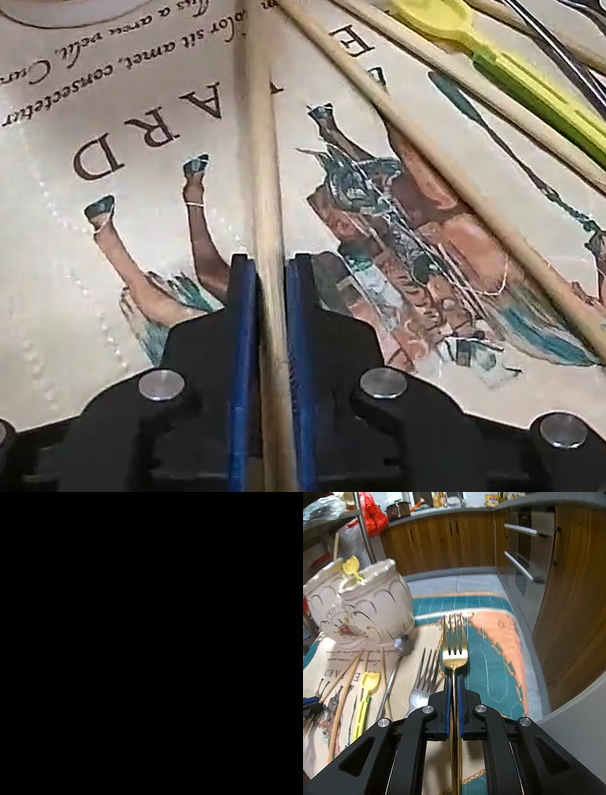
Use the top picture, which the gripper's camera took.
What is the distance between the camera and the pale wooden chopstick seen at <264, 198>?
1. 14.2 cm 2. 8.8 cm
1
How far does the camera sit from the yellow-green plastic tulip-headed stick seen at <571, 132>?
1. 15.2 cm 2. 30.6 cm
1
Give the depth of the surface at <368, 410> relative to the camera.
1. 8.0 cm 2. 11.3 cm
1
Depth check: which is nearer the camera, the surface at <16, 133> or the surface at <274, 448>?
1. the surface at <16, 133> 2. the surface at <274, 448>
2
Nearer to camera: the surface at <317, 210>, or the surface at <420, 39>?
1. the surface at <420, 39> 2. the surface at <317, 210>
2
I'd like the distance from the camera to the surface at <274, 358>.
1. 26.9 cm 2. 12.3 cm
2
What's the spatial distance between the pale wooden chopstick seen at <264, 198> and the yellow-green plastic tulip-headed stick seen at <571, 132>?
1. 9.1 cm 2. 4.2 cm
1
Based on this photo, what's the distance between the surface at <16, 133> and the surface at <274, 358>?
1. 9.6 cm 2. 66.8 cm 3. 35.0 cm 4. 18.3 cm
1
